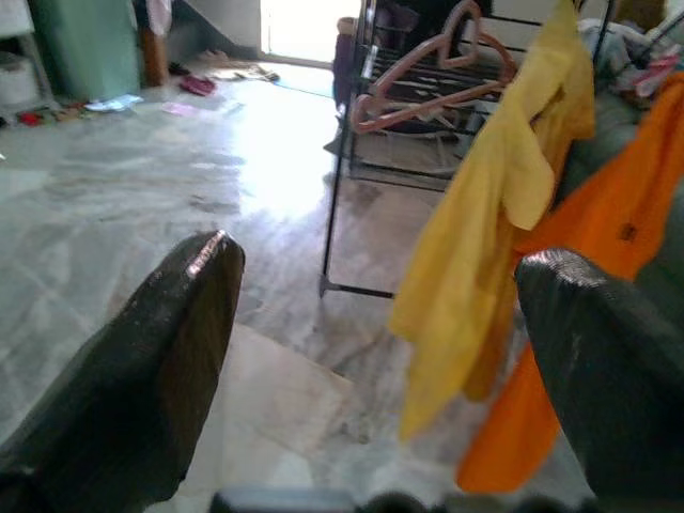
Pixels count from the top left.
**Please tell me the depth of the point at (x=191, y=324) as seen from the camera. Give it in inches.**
2.7

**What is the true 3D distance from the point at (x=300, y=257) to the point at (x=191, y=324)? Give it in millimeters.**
1264

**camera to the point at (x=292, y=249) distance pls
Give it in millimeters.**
1351

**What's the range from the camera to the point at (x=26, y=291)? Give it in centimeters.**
109.0

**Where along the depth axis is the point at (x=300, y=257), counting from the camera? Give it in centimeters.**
132.7

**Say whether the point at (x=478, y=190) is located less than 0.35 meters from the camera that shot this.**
No

